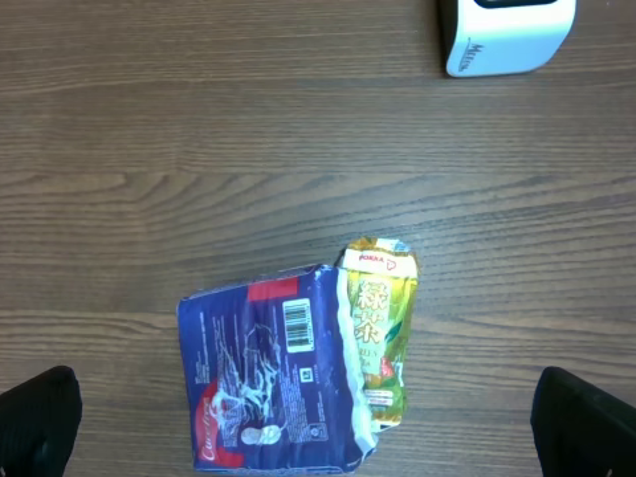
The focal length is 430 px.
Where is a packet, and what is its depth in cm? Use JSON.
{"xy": [378, 259], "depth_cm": 32.9}
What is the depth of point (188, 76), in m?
0.40
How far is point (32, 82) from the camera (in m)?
0.41
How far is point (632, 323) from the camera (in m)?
0.34
